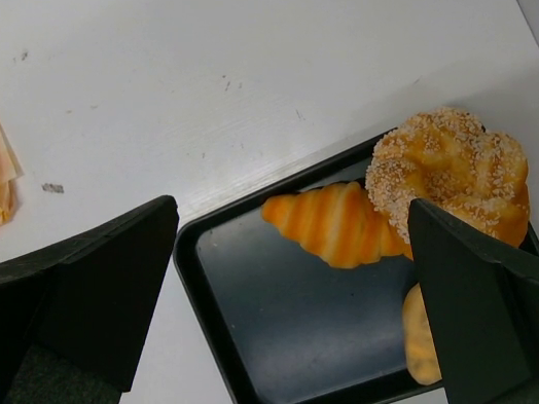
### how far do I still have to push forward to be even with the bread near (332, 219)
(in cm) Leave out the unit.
11.0

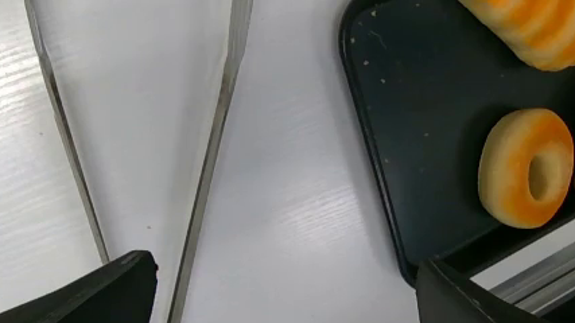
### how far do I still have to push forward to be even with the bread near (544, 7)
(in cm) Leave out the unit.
26.6

